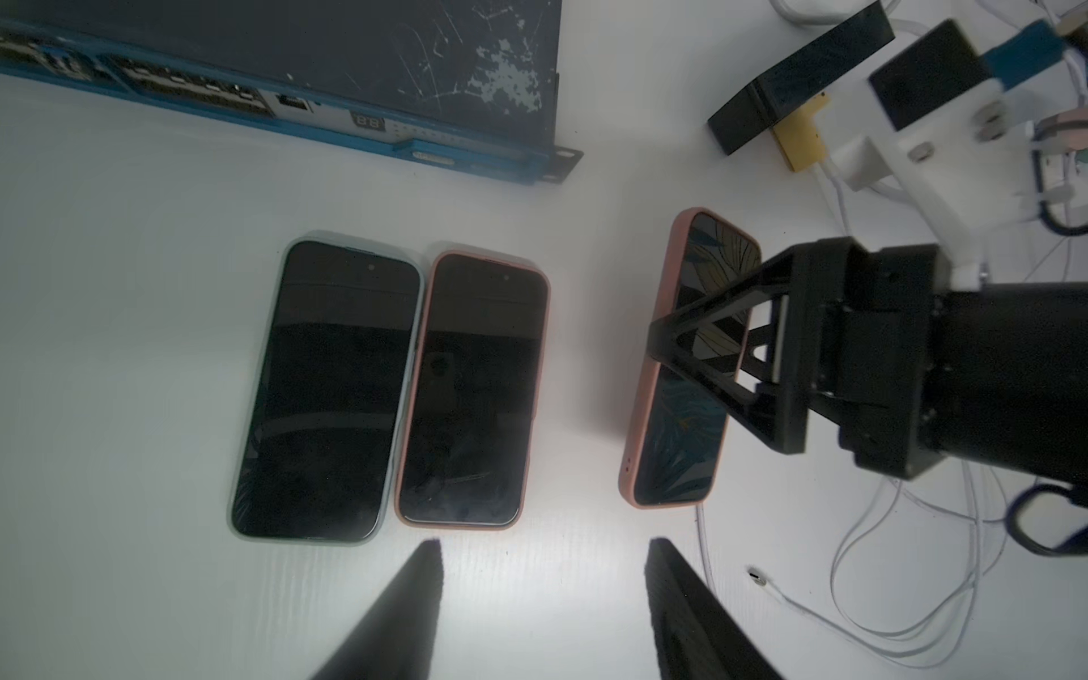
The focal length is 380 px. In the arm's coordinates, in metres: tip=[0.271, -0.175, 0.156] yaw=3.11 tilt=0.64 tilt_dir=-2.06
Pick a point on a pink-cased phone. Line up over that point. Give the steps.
Pink-cased phone: at (689, 448)
Spot straight below the gripper: (471, 451)
Error right in the picture ≈ 0.108 m
Error up in the picture ≈ 0.004 m
Picture right, in the arm's axes = (cos(yaw), sin(yaw)) = (cos(3.11), sin(3.11)) = (-1.000, 0.032)
Picture up, in the arm's axes = (-sin(yaw), cos(yaw)) = (-0.032, -1.000)
Move = error right × picture right + error up × picture up = 0.108 × (-1.000, 0.032) + 0.004 × (-0.032, -1.000) = (-0.108, -0.001) m
Target = tip + move = (0.271, -0.175) + (-0.108, -0.001) = (0.163, -0.176) m
Length of the move = √((-0.108)² + (-0.001)²) = 0.108 m
Lined up to begin with (within 0.02 m)? 0.108 ≥ 0.02, so no
